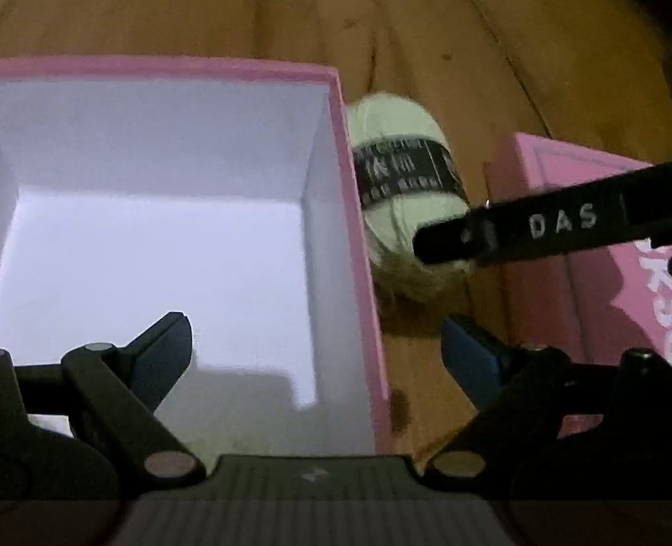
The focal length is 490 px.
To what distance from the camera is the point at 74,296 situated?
0.823 feet

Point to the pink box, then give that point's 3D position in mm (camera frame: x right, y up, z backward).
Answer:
[149,68], at (-94, 102, -222)

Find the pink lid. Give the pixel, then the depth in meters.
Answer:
[606,287], 0.263 meters

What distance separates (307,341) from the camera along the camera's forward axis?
268mm

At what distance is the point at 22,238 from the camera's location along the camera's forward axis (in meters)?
0.260

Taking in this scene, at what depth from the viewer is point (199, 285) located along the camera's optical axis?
271mm

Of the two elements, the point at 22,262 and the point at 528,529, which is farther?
the point at 22,262

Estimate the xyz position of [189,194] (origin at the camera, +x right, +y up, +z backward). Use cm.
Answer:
(-9.0, 4.7, -29.4)

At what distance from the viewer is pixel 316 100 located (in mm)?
245

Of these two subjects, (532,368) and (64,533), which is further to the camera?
(532,368)

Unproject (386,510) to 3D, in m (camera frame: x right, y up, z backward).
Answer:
(0.007, -0.030, -0.058)

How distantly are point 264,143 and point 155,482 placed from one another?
0.752 ft

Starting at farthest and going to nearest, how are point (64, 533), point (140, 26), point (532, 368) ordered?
1. point (140, 26)
2. point (532, 368)
3. point (64, 533)

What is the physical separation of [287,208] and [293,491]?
0.255m

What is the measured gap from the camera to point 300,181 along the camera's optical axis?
29.4 cm

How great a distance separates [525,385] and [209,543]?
2.59 inches

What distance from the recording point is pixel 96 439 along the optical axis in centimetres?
7.8

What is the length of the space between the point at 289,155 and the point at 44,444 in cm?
23.3

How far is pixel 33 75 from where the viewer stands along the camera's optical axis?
20.8 cm
